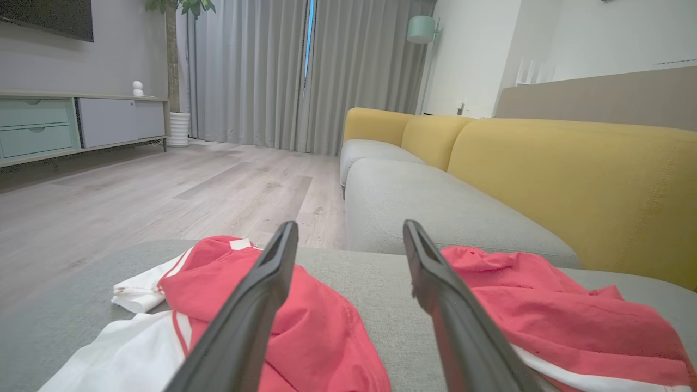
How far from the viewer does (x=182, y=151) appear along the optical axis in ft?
8.846

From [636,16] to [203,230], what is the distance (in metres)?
2.235

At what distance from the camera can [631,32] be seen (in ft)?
3.787

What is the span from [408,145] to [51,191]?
2498 millimetres

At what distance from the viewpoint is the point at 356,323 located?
0.842 feet

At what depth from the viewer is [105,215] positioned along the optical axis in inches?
47.29

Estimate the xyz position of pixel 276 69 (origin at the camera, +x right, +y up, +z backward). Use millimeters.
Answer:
(-910, 1753, -3317)

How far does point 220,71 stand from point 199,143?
0.946m

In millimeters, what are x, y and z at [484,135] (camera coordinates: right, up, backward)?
(677, 368, -1322)

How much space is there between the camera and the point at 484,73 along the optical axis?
1.916 m

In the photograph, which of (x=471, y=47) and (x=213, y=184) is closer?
(x=213, y=184)

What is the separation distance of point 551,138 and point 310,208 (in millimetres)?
1214

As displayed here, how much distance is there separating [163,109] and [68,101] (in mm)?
945

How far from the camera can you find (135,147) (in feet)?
8.445

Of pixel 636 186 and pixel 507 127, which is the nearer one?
pixel 636 186

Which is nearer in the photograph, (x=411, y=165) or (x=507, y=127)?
(x=507, y=127)

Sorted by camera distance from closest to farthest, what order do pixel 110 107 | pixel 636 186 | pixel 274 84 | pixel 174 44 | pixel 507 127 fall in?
pixel 636 186 < pixel 507 127 < pixel 110 107 < pixel 174 44 < pixel 274 84

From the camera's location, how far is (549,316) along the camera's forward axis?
10.24 inches

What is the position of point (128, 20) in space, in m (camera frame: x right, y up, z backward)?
(-1.957, 1.676, -2.237)

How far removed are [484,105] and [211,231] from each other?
192.4 centimetres

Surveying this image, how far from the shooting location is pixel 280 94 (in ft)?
11.191

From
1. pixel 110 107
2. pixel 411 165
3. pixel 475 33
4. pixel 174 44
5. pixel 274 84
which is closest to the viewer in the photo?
pixel 411 165

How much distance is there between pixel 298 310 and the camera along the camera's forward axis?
21.2cm
